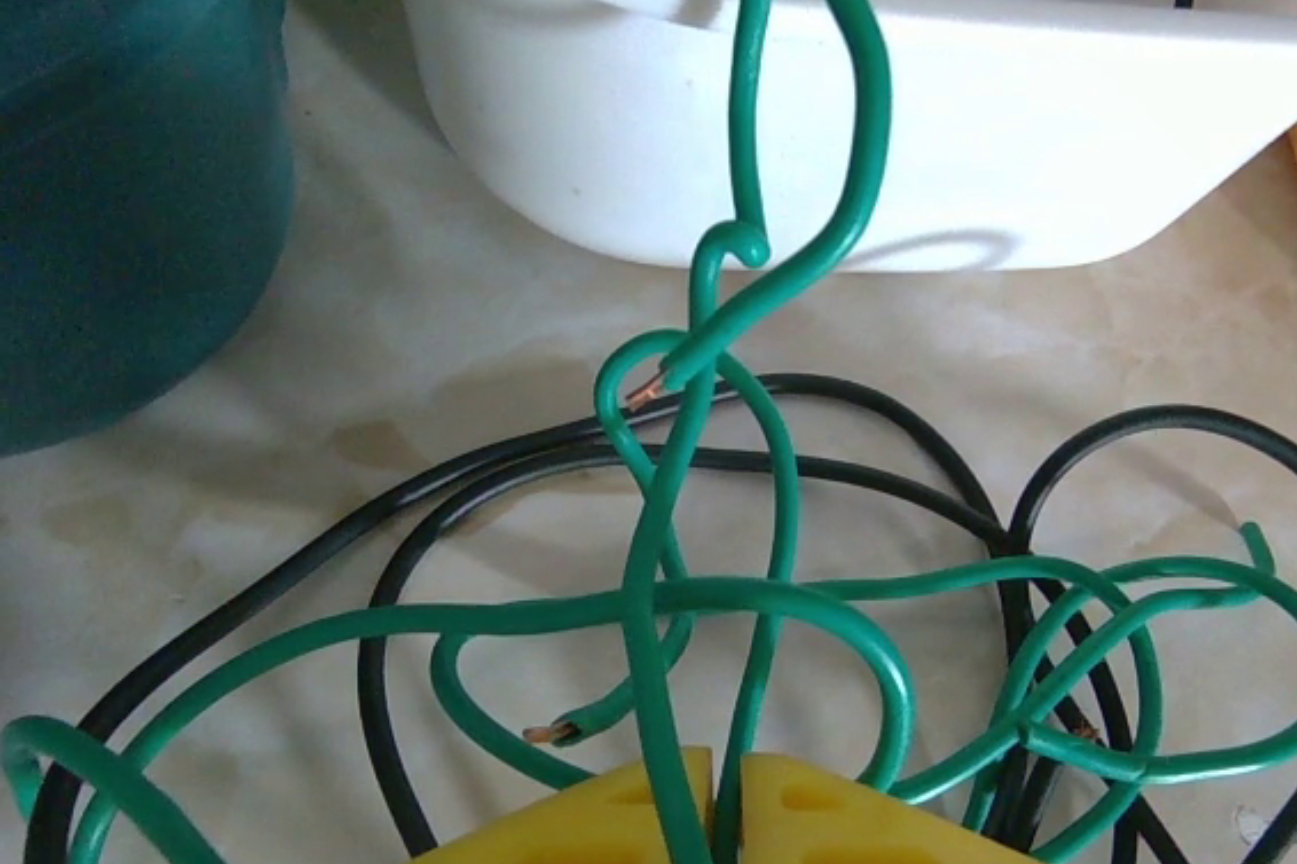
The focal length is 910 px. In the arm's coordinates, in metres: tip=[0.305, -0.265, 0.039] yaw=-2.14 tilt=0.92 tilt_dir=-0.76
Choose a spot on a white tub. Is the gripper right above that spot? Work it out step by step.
White tub: at (1071, 118)
Going straight down, the gripper lands at: (676, 817)
Gap right in the image ≈ 0.038 m
Gap up in the image ≈ 0.079 m
Image right, in the arm's axes = (cos(yaw), sin(yaw)) = (cos(-2.14), sin(-2.14)) = (-0.539, -0.842)
Image up, in the arm's axes = (-sin(yaw), cos(yaw)) = (0.842, -0.539)
Move = gap right × image right + gap up × image up = 0.038 × (-0.539, -0.842) + 0.079 × (0.842, -0.539) = (0.046, -0.075) m
Goal = tip + move = (0.305, -0.265) + (0.046, -0.075) = (0.351, -0.340) m
Length of the move = √(0.046² + (-0.075)²) = 0.088 m
Lined up (within 0.02 m)? 0.088 ≥ 0.02, so no
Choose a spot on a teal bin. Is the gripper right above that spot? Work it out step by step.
Teal bin: at (145, 143)
Going straight down, the gripper lands at: (676, 817)
Gap right in the image ≈ -0.062 m
Gap up in the image ≈ 0.054 m
Image right, in the arm's axes = (cos(yaw), sin(yaw)) = (cos(-2.14), sin(-2.14)) = (-0.539, -0.842)
Image up, in the arm's axes = (-sin(yaw), cos(yaw)) = (0.842, -0.539)
Move = gap right × image right + gap up × image up = -0.062 × (-0.539, -0.842) + 0.054 × (0.842, -0.539) = (0.079, 0.023) m
Goal = tip + move = (0.305, -0.265) + (0.079, 0.023) = (0.384, -0.242) m
Length of the move = √(0.079² + 0.023²) = 0.082 m
Lined up (within 0.02 m)? 0.082 ≥ 0.02, so no
